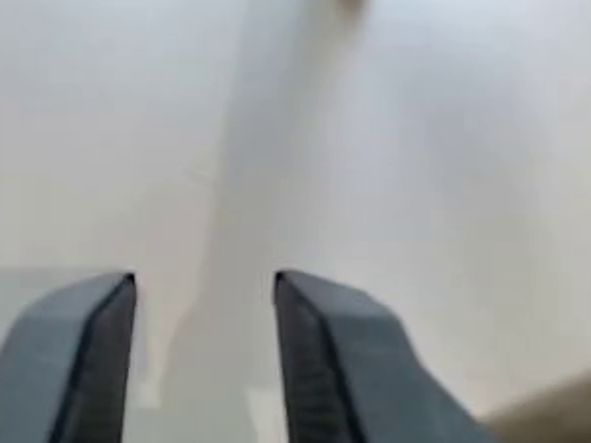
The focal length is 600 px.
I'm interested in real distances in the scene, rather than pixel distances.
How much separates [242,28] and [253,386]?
104 mm

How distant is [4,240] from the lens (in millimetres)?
128

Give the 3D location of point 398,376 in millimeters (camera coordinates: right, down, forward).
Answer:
(11, 17, 69)

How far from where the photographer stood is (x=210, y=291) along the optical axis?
0.133 m

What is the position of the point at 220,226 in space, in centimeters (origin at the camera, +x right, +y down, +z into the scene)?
(-1.8, 0.1, 14.2)

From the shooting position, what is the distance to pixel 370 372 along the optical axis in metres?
0.069

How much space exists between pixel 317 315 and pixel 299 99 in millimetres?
100

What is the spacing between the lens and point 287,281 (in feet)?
0.326

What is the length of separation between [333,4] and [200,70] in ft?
0.157

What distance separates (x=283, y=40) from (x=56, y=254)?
0.090 metres

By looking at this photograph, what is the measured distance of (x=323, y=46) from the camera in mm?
179

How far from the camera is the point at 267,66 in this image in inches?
6.74

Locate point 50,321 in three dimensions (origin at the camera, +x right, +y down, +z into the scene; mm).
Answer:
(-31, 13, 71)

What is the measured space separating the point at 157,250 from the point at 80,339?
6.8 cm

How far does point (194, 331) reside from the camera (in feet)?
0.418

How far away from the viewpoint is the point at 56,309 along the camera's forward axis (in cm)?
7.5

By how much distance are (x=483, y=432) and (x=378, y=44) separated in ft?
0.448

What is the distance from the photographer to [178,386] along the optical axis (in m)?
0.121
